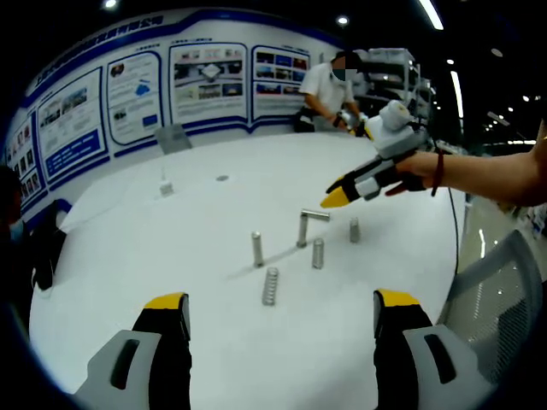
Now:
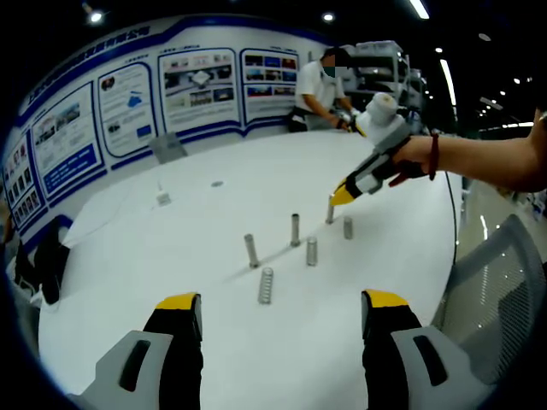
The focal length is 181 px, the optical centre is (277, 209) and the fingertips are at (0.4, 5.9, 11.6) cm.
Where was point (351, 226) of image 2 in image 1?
[358, 230]
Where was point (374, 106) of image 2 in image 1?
[389, 113]
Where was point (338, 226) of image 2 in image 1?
[344, 229]
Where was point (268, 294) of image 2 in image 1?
[272, 296]
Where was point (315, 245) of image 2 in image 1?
[322, 247]
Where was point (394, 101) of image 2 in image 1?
[407, 110]
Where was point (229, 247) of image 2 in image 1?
[233, 244]
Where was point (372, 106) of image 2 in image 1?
[386, 113]
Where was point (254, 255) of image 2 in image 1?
[259, 254]
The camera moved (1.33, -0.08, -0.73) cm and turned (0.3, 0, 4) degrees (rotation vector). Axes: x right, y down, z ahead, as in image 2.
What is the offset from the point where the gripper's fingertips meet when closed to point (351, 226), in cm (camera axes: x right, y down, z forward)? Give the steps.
In image 1: (358, 230)
Lens distortion: small
With the camera's turn undone = (358, 230) rotated by (-0.3, 0, -4) degrees = (359, 225)
Disparity in x = 359 − 351 = 8 px, too small to triangulate
Estimated depth ≈ 31.5 cm
Right of the camera ≈ 13.7 cm
Down from the camera ≈ 3.3 cm
From the fingertips = (right, down, depth) − fingertips = (13.7, 3.3, 31.5) − (0.4, 5.9, 11.6) = (13.3, -2.6, 19.9) cm
Would the fingertips close on that exact spot? no
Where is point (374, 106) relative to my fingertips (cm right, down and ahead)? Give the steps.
In image 1: (389, 113)
Lens distortion: too large to triangulate
Estimated depth ≈ 18.5 cm
Right of the camera ≈ 12.8 cm
Down from the camera ≈ -13.5 cm
From the fingertips = (right, down, depth) − fingertips = (12.8, -13.5, 18.5) − (0.4, 5.9, 11.6) = (12.4, -19.4, 6.9) cm
Would the fingertips close on that exact spot? no
